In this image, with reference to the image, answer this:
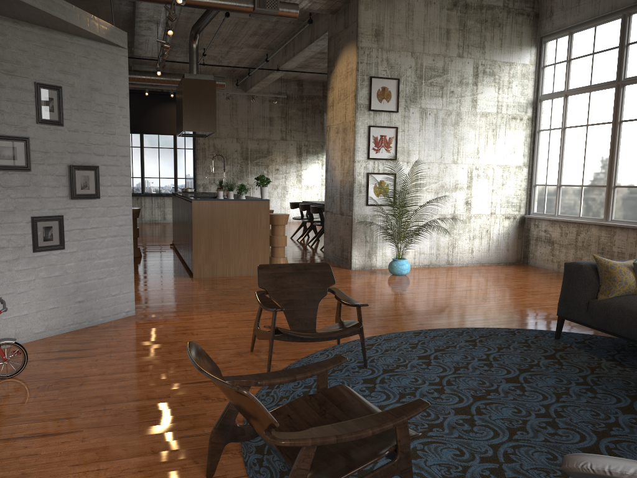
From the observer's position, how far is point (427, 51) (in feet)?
32.2

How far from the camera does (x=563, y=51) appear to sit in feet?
32.8

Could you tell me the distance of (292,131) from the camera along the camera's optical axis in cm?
2056

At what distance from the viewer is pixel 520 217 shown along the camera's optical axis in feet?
35.8

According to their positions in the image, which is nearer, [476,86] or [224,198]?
[224,198]

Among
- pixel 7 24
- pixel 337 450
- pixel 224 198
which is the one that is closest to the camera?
pixel 337 450

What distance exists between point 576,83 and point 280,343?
25.1ft

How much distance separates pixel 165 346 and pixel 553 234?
7.80 m

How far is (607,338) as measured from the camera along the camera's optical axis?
5753 millimetres

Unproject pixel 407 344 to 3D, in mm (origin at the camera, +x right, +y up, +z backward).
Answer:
(869, -859, -5403)

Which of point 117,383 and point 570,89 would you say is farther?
point 570,89

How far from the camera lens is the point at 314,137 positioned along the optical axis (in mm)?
20874

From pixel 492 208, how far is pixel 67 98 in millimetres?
7899

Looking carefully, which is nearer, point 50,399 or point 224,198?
point 50,399

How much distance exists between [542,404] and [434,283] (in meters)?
4.79

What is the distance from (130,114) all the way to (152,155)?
1.52 meters

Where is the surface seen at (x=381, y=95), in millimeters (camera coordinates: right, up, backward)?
(1090, 2809, -9609)

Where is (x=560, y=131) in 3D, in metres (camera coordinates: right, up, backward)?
(4.44, 2.30, -10.10)

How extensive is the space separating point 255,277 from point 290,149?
1250 centimetres

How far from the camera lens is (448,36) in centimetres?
989

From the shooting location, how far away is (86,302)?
580 centimetres

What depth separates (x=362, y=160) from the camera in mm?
9684

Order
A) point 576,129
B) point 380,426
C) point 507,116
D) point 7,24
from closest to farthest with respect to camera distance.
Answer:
point 380,426, point 7,24, point 576,129, point 507,116
